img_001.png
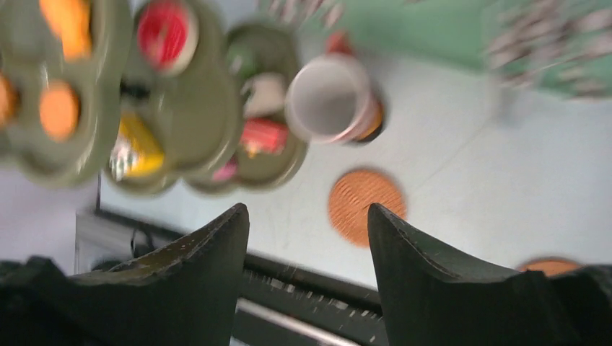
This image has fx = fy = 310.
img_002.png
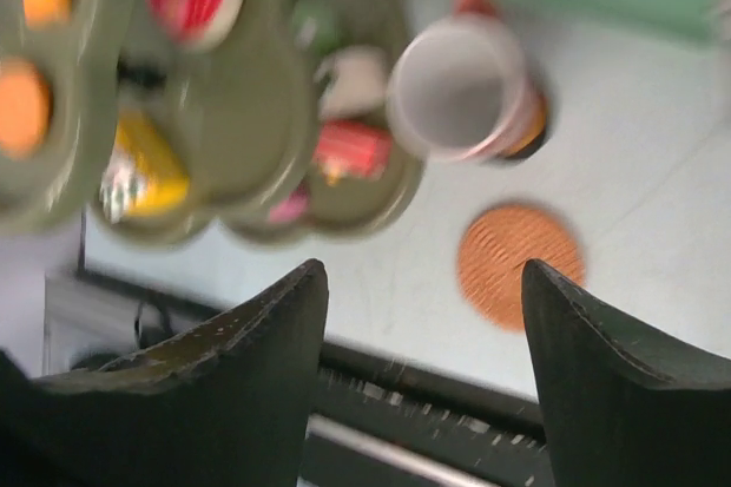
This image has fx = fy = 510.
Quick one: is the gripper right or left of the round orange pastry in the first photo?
Right.
